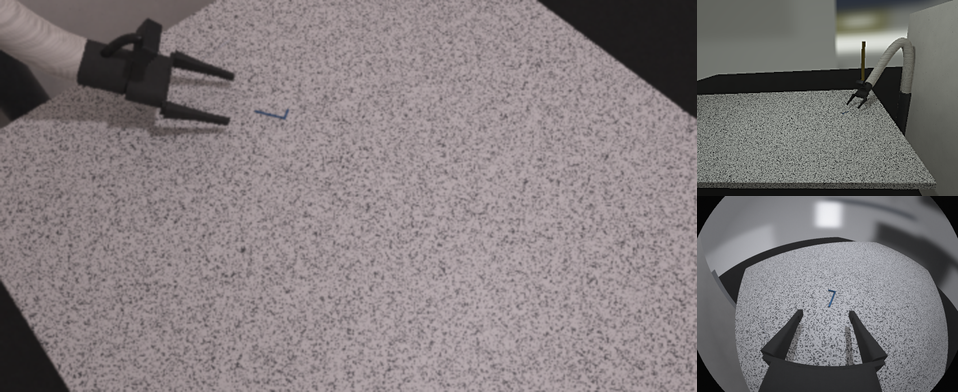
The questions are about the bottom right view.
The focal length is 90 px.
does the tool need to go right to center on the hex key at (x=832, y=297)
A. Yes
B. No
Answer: A.
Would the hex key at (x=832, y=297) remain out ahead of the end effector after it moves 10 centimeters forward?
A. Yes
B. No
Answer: B.
